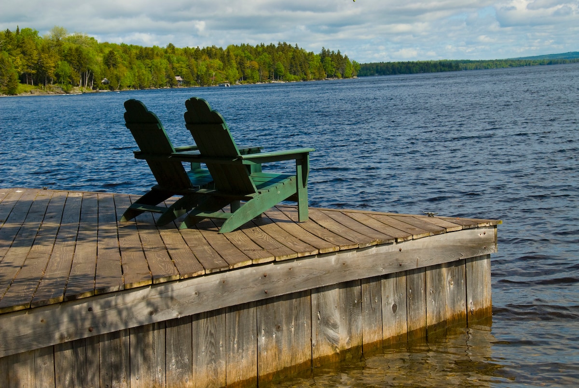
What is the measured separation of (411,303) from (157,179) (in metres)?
2.83

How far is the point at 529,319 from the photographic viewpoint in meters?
6.16

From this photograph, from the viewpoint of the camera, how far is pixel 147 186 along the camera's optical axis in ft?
50.6

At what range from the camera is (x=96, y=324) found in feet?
11.9

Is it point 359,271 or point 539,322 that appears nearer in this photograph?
point 359,271

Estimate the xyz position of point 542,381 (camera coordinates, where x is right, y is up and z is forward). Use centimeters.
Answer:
(209, -155, 477)

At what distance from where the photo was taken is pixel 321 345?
181 inches

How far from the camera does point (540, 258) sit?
26.7ft

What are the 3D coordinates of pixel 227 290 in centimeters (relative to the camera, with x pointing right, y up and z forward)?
(-44, -68, 407)

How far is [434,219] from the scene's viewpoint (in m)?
5.45

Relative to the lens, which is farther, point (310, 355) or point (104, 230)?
point (104, 230)

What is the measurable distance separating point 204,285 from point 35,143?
2745 centimetres

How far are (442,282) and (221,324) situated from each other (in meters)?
2.10

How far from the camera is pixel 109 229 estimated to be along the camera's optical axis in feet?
17.8

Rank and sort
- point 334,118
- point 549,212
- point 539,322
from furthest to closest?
1. point 334,118
2. point 549,212
3. point 539,322

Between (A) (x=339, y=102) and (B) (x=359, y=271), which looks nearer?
(B) (x=359, y=271)

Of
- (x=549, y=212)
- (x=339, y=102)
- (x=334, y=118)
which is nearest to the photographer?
(x=549, y=212)

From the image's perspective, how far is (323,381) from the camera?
14.8 ft

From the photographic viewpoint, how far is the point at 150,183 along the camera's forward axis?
15953mm

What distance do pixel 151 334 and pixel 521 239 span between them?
696 centimetres

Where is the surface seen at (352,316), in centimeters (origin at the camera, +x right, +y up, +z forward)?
(52, -100, 471)

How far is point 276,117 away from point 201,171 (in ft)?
124

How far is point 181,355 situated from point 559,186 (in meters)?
11.6
